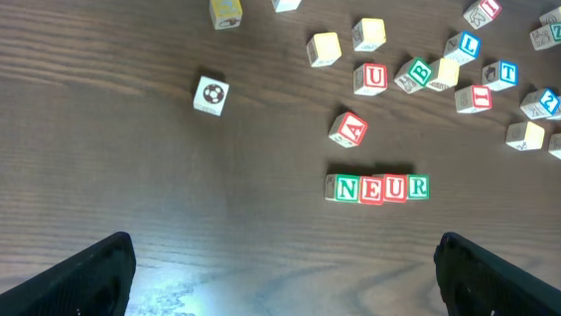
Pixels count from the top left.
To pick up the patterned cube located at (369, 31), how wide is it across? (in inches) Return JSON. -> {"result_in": 1.6}
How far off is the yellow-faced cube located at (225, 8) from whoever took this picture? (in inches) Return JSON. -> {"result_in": 13.9}
